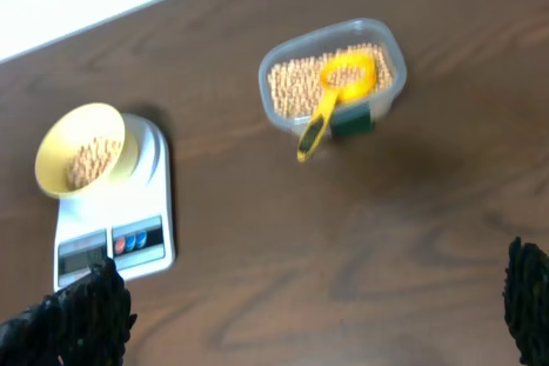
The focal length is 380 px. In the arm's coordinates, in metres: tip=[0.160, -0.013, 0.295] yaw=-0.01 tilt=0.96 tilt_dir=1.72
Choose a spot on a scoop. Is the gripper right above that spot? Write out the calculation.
Scoop: pixel (345, 94)
Spot straight below the gripper: (380, 348)
Error right in the image ≈ -0.012 m
Error up in the image ≈ 0.240 m
Image right, in the arm's axes = (cos(yaw), sin(yaw)) = (cos(-0.01), sin(-0.01)) = (1.000, -0.010)
Image up, in the arm's axes = (-sin(yaw), cos(yaw)) = (0.010, 1.000)
Move = error right × image right + error up × image up = -0.012 × (1.000, -0.010) + 0.240 × (0.010, 1.000) = (-0.010, 0.240) m
New position = tip + move = (0.160, -0.013) + (-0.010, 0.240) = (0.150, 0.227) m
Length of the move = √((-0.010)² + 0.240²) = 0.240 m
Lined up (within 0.02 m)? 0.240 ≥ 0.02, so no
